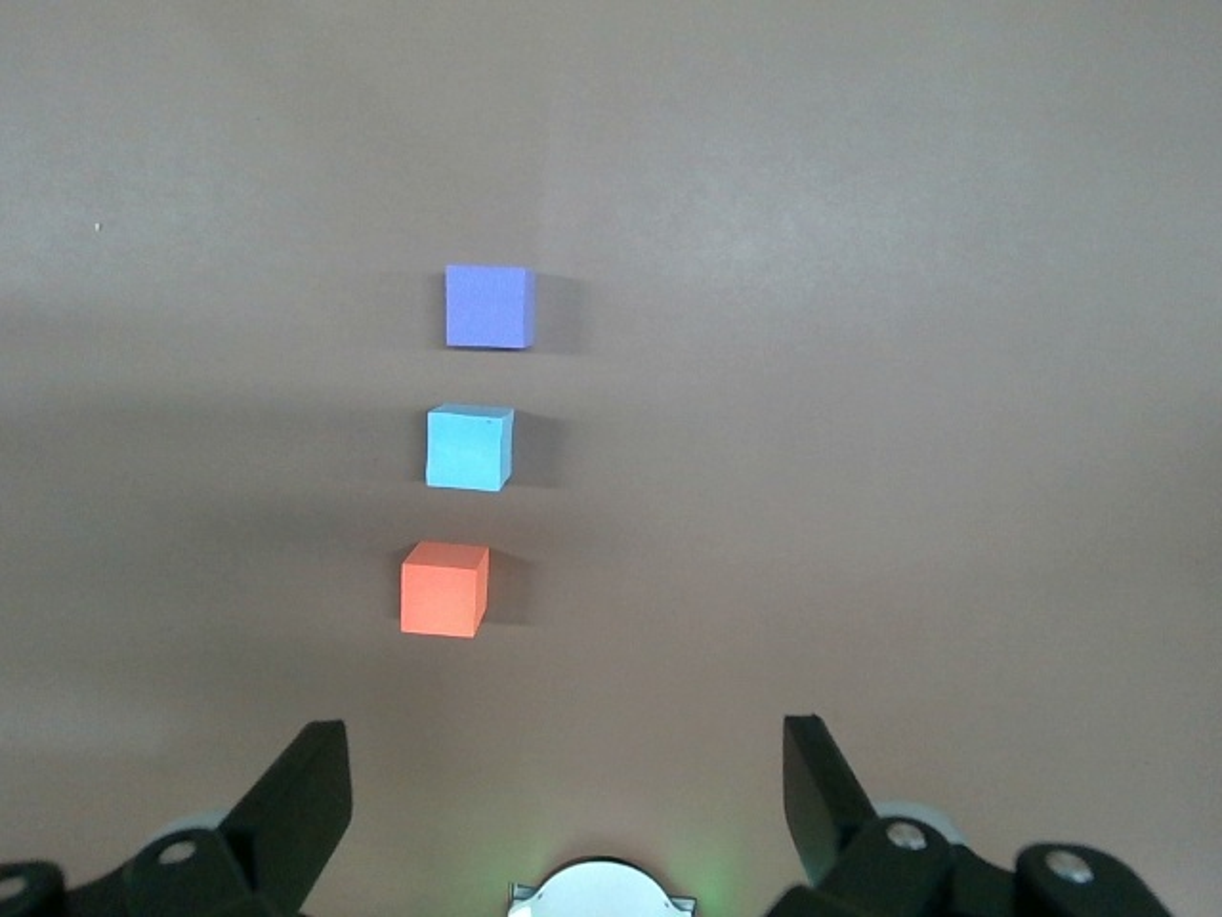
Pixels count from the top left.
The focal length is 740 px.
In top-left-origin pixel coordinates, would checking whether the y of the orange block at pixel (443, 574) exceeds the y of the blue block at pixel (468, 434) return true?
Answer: yes
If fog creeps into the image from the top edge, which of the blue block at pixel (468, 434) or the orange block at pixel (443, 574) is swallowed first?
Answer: the blue block
